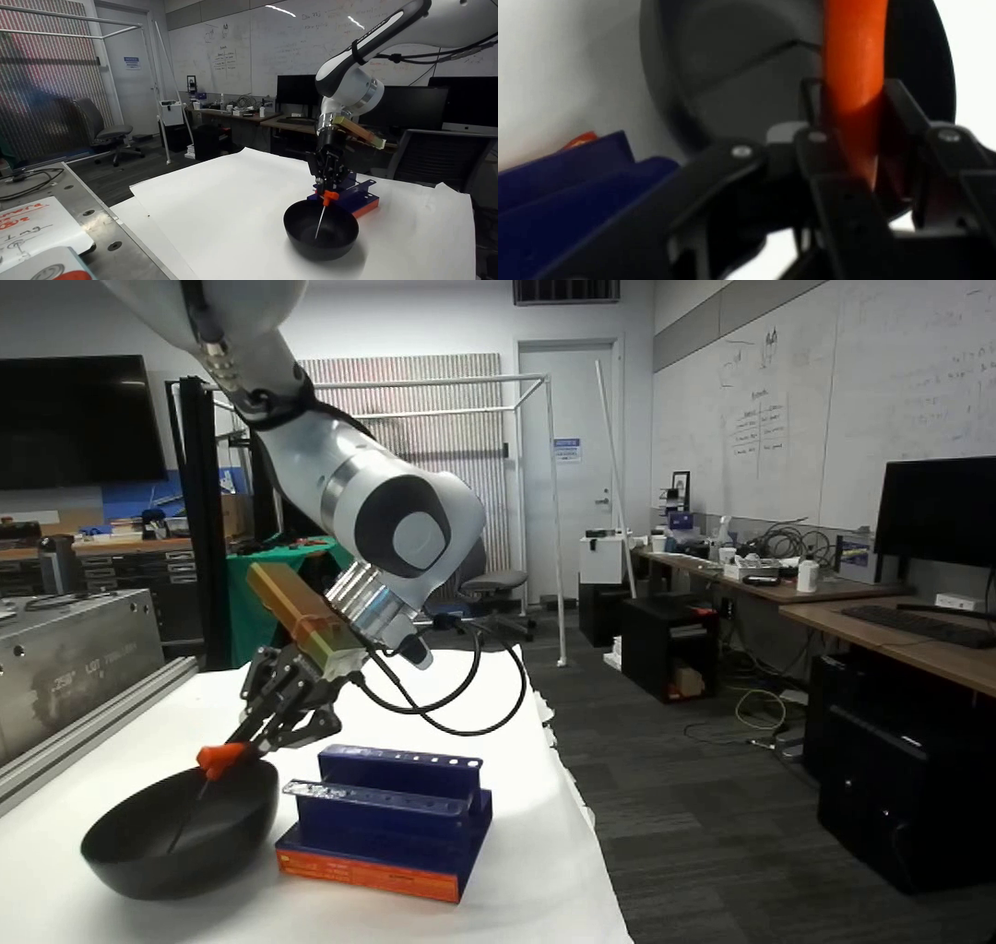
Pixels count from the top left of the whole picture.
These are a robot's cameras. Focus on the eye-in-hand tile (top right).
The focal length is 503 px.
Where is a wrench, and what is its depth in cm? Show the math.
Location: (856, 26)
Edge pixels: (823, 76), (883, 78)
Size in the image = √((883 − 823)² + (78 − 76)²) = 60 px
Physical size ≈ 1.8 cm
Depth = focal length × physical size ÷ size in the image = 503 × 1.8 ÷ 60 = 15.1 cm
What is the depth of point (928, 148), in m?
0.119
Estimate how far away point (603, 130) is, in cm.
22.7
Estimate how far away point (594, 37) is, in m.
0.235
